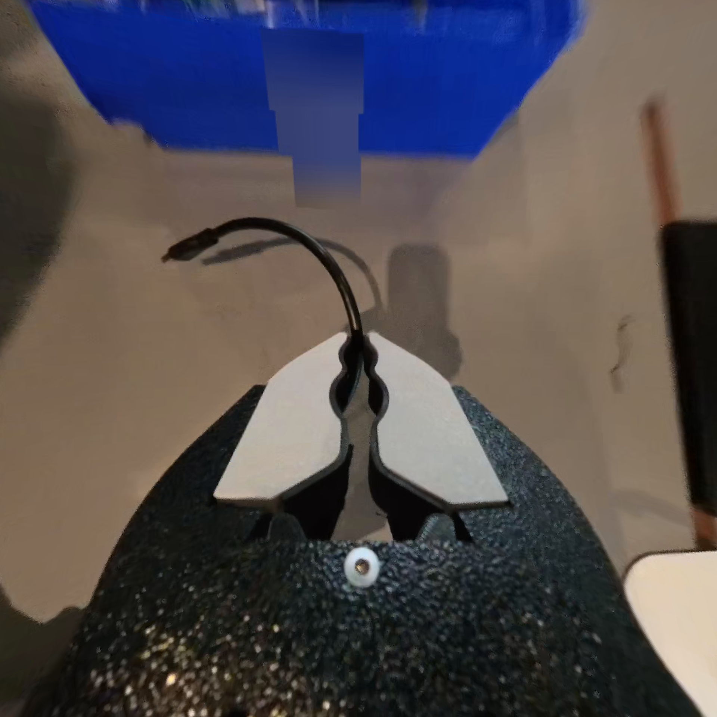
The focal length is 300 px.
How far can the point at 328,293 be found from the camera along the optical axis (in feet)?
0.794

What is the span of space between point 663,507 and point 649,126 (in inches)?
13.28

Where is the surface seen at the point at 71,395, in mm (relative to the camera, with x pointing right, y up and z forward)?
(-209, -27, 220)

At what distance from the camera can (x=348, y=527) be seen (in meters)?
0.223

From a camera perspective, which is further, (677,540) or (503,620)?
(677,540)

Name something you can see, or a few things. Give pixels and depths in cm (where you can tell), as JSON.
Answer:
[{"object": "black cable", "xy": [337, 273]}, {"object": "blue bin", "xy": [155, 77], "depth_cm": 17.9}, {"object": "tabletop", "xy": [116, 368], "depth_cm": 22.4}]

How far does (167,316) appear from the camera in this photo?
0.231 metres

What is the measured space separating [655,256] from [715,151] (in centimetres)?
12.7

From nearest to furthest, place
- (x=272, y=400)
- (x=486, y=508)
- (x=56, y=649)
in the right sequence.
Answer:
(x=486, y=508) → (x=272, y=400) → (x=56, y=649)

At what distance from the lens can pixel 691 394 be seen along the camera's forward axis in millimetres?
258

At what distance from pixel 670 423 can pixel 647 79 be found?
31.9 centimetres

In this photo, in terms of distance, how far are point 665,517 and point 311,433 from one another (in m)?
0.323

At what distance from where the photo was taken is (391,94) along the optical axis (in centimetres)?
19.4

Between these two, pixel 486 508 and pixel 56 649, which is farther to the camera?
pixel 56 649

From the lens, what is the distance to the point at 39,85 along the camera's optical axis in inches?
9.58

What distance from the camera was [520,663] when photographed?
0.040 metres

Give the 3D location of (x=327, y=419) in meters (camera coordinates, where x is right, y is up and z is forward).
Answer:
(-0.009, -0.017, 0.083)

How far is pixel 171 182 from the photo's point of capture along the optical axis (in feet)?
0.796
